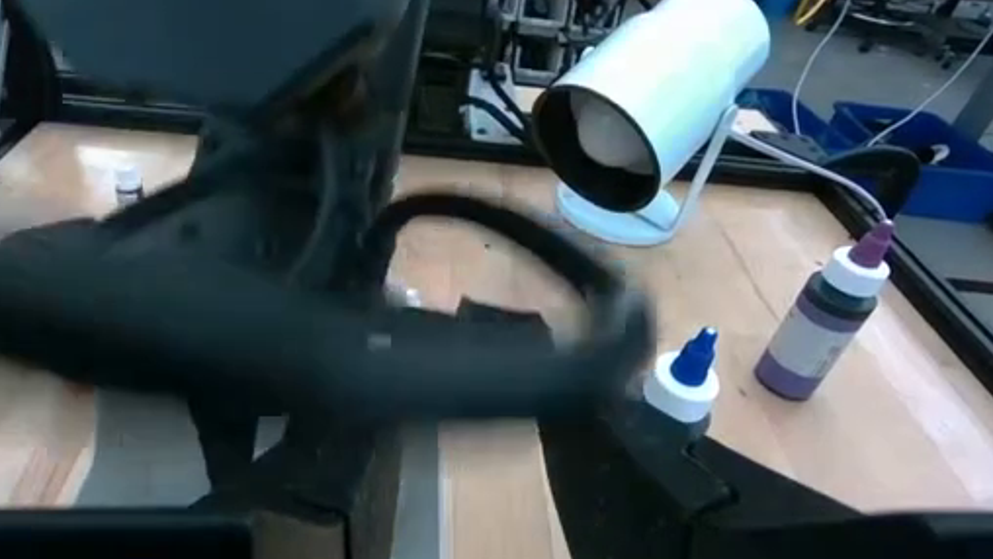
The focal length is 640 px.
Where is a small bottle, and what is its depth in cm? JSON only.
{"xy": [833, 305], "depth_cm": 33.7}
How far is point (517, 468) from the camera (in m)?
0.33
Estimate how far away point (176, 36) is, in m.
0.10
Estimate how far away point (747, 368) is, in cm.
39.6
